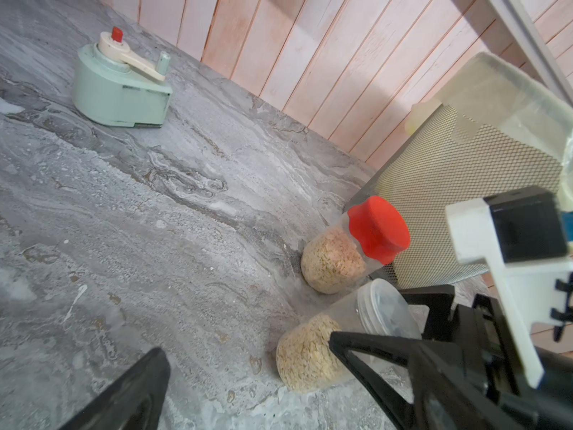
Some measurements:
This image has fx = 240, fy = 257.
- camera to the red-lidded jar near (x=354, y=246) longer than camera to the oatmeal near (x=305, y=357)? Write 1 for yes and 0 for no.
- 1
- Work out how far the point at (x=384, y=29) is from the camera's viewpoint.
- 19.8 inches
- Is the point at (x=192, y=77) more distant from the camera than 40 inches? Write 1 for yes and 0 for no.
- 0
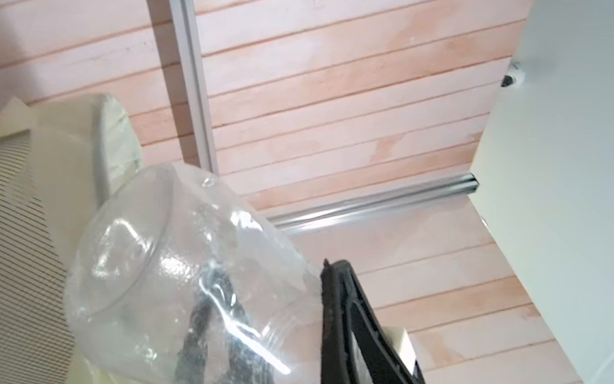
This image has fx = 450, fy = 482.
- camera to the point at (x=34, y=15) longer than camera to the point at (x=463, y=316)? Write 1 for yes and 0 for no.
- 0
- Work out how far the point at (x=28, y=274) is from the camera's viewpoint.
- 10.4 inches
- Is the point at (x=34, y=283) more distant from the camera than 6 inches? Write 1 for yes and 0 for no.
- 1
